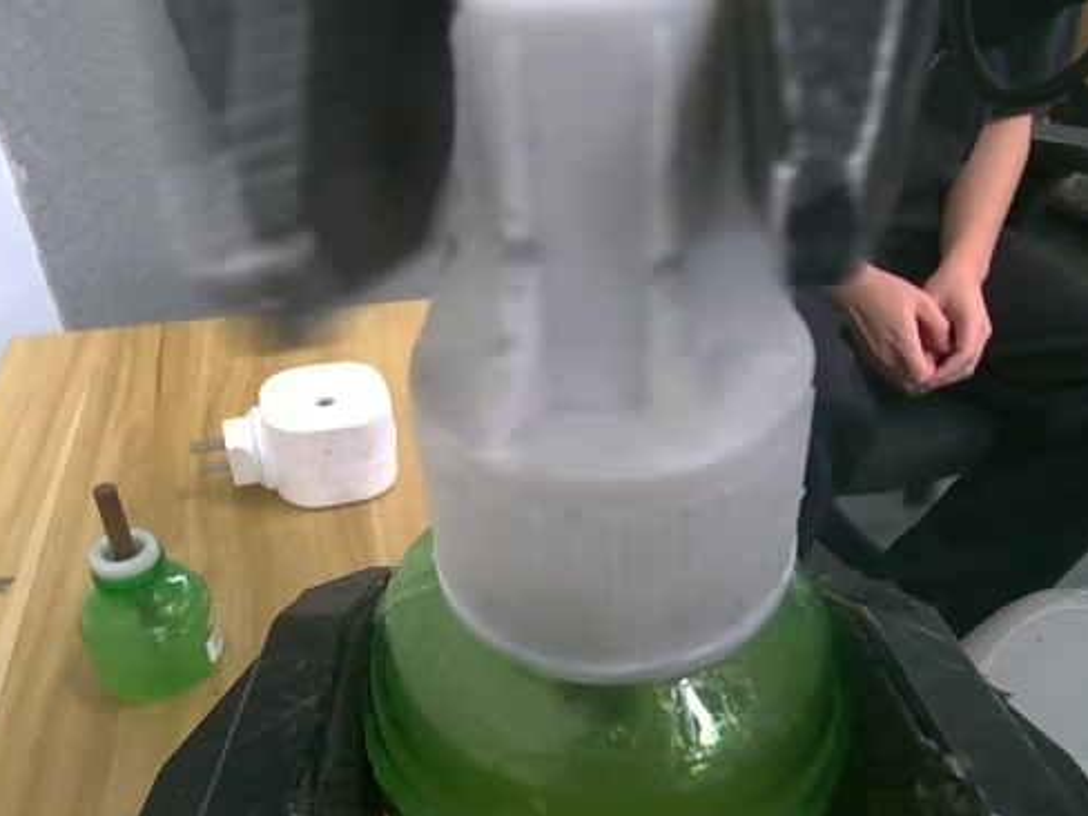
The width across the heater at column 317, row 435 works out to 3 inches.
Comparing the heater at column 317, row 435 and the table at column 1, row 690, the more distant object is the heater.
